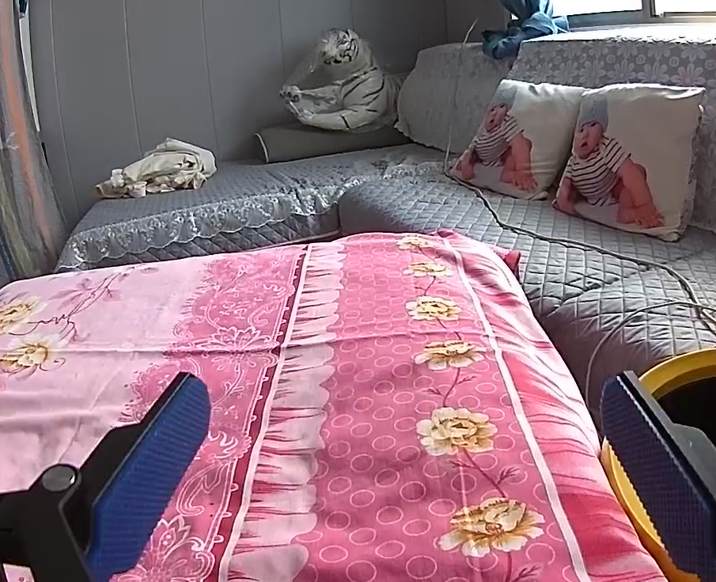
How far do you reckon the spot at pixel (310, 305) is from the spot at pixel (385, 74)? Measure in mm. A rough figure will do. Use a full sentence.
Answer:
As the crow flies, the spot at pixel (310, 305) to the spot at pixel (385, 74) is 2114 mm.
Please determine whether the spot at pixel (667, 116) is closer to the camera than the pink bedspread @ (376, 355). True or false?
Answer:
false
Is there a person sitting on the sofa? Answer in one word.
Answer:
No
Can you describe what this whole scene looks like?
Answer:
A gripper with blue pads faces a pink floral cloth spread out in a room with a grey quilted corner sofa. Two cushions printed with a baby in a striped top lean on the sofa at the right, and a white tiger plush sits in the far corner. A crumpled pale cloth lies on the left part of the sofa, and part of a yellow-rimmed container shows at the right edge.
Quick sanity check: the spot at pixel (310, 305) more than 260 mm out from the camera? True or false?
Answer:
true
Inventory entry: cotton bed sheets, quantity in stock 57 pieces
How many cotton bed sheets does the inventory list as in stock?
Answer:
The inventory lists 57 pieces in stock.
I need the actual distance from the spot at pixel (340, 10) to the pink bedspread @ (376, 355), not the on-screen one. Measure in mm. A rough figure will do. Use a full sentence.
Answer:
The spot at pixel (340, 10) and the pink bedspread @ (376, 355) sit about 2403 mm from each other.
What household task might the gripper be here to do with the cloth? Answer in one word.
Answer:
Folding
